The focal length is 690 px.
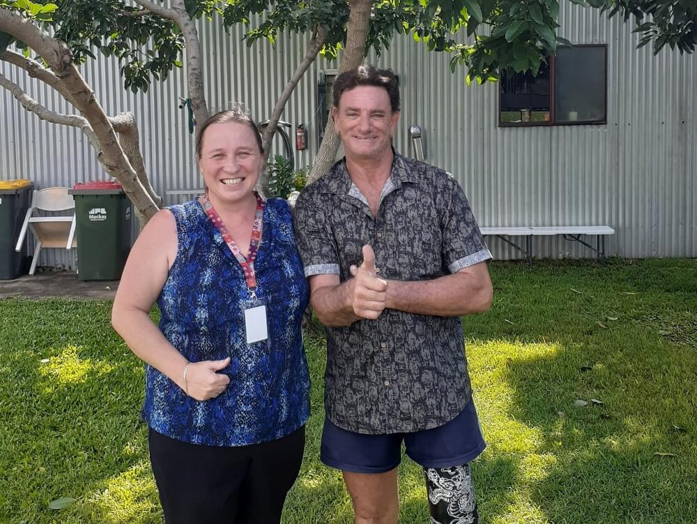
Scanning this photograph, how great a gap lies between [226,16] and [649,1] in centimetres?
347

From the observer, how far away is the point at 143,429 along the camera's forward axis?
4.20 meters

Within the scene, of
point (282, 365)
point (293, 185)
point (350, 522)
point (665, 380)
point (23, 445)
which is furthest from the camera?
point (293, 185)

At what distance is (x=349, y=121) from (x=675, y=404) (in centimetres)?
325

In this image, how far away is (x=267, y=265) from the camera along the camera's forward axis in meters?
2.10

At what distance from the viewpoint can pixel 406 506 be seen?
3.35 metres

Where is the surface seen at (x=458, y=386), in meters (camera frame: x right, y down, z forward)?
(0.37, 0.41, 2.30)

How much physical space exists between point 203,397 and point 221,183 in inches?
25.1

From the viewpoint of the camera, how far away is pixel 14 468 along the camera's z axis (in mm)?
3699

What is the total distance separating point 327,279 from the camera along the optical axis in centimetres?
217

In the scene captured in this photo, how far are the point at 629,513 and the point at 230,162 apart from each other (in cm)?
246

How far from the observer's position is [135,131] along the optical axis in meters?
4.84

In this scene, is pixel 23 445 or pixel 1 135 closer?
pixel 23 445

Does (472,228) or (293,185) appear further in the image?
(293,185)

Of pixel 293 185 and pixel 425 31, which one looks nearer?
pixel 425 31

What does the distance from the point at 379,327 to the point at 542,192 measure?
24.9ft

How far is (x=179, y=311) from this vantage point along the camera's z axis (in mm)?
2025

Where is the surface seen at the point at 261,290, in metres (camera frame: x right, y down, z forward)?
(-0.26, 0.09, 2.06)

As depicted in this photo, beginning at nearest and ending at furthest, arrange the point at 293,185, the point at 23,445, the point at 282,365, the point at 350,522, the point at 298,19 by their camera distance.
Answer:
the point at 282,365 < the point at 350,522 < the point at 23,445 < the point at 298,19 < the point at 293,185

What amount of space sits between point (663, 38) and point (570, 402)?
3.64m

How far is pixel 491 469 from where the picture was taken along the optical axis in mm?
3629

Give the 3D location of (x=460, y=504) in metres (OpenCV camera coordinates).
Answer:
(0.37, 0.80, 2.28)

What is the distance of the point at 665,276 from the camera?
8148 mm
